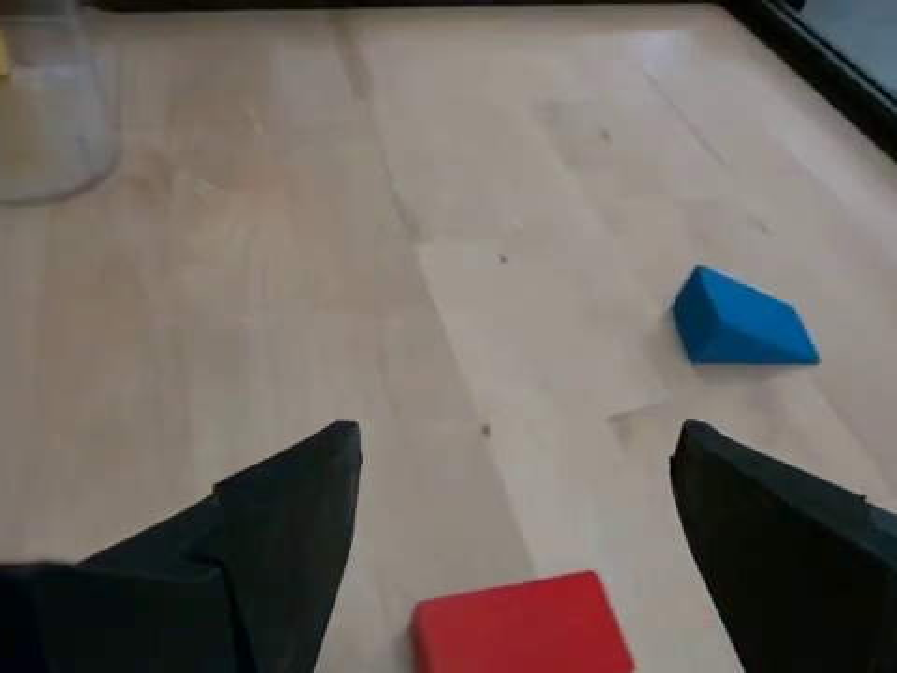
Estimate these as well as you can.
[request] Is the left half of the image free of the blue block near (744, 320)? Format: JSON
[reply] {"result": "yes"}
[request] If you subtract the horizontal image position of the blue block near (744, 320) from that of the red block near (524, 627), measured from the left edge, is the result positive? Format: JSON
[reply] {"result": "no"}
